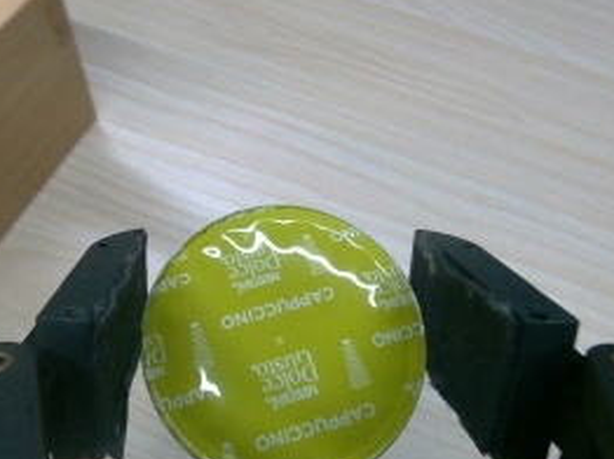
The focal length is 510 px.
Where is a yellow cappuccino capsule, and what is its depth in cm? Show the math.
Pixel: (284, 359)
Edges: (144, 347), (425, 347)
Span in pixels = 425 - 144 = 281 px
Real span: about 4.6 cm
Distance = focal length * real span / span in pixels = 510 * 4.6 / 281 = 8.3 cm
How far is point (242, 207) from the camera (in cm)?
21.9
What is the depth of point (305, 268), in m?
0.084
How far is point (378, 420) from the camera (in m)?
0.079
